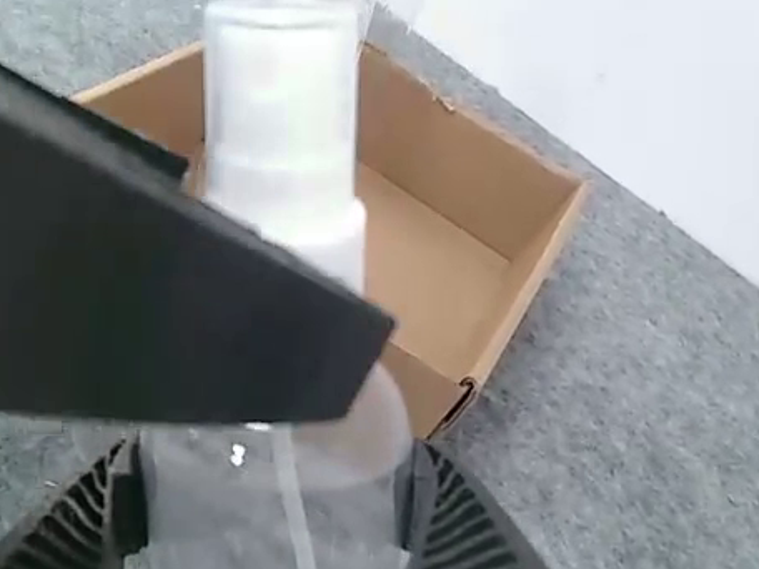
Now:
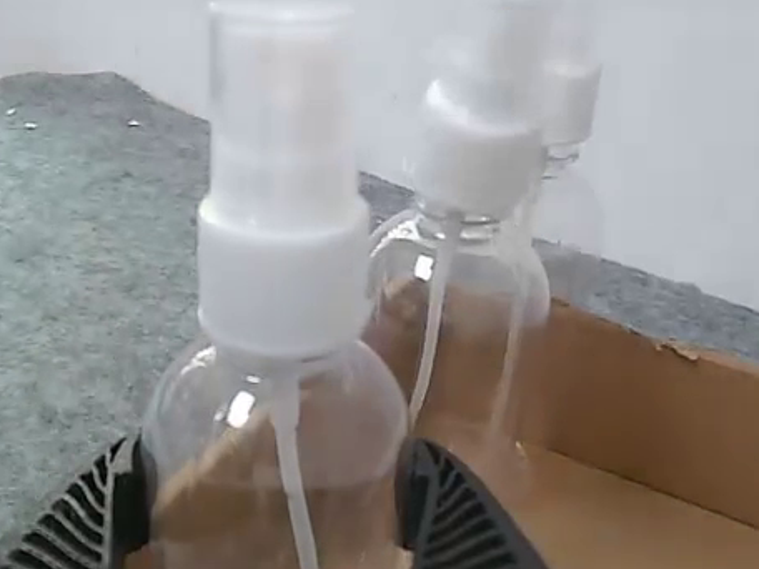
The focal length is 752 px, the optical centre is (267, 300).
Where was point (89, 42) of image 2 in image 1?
out of view
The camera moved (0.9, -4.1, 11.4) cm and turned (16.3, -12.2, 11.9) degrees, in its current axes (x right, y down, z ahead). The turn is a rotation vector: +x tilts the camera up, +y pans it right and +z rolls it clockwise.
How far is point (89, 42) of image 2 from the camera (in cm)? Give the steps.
Match in image 1: out of view, so can't triangulate
Depth by eye: about 62.4 cm
